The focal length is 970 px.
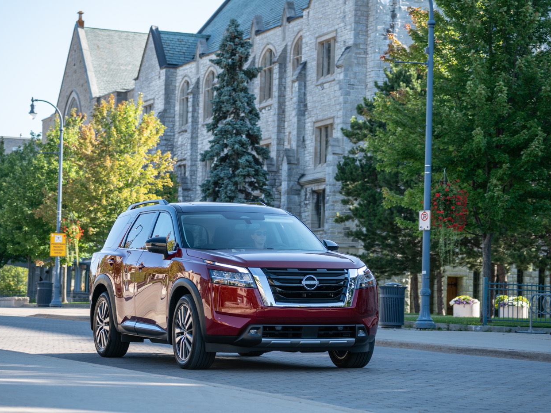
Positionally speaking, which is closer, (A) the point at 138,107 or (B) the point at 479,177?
(B) the point at 479,177

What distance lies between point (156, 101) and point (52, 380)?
174 ft

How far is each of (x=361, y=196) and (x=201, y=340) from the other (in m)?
24.9

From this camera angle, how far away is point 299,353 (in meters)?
13.9

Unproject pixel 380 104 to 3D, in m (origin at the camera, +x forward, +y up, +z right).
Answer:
(25.05, 2.65, 2.73)

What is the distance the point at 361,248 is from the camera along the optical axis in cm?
3940

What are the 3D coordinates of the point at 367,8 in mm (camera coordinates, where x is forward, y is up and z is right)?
(40992, 8398, 3885)

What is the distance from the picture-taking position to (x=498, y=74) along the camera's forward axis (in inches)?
910

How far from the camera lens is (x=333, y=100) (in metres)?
41.9

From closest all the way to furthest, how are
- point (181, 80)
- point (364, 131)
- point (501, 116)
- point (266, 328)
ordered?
point (266, 328) < point (501, 116) < point (364, 131) < point (181, 80)

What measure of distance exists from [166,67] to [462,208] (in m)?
39.1

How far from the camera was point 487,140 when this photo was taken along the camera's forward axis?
22544 mm

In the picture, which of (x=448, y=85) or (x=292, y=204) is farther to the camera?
(x=292, y=204)

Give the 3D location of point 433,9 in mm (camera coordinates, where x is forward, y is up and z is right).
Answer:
(22600, 4608, 3682)

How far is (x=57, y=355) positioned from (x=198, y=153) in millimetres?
43864

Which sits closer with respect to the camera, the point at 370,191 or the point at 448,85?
the point at 448,85

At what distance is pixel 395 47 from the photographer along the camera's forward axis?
2747 cm

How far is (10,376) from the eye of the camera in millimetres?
8768

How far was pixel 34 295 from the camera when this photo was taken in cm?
6222

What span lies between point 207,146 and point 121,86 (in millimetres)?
21886

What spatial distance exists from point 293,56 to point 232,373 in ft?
124

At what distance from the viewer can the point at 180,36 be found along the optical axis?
61622mm

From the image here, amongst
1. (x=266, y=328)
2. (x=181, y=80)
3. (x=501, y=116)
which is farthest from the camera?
(x=181, y=80)
